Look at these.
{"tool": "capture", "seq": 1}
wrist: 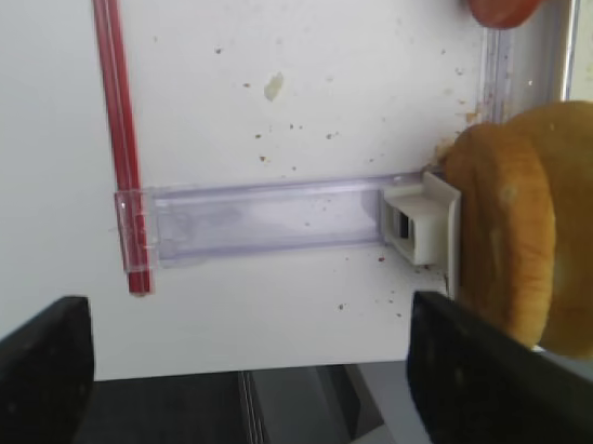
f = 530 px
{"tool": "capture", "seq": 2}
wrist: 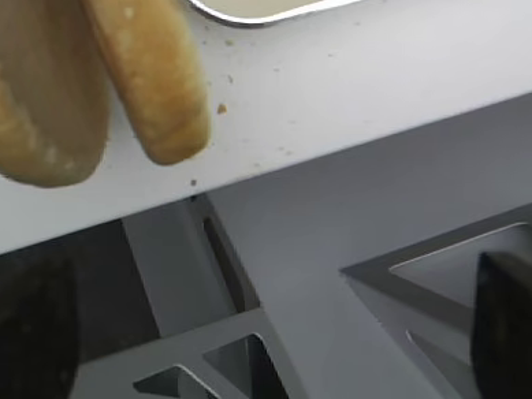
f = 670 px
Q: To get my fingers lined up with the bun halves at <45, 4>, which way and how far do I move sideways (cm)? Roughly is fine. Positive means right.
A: -6
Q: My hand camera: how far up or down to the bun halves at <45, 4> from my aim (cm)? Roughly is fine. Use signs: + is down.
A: -4
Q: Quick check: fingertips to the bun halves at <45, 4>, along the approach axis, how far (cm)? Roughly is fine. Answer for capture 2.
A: 7
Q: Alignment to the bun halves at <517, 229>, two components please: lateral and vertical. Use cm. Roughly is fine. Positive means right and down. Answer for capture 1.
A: (8, 0)
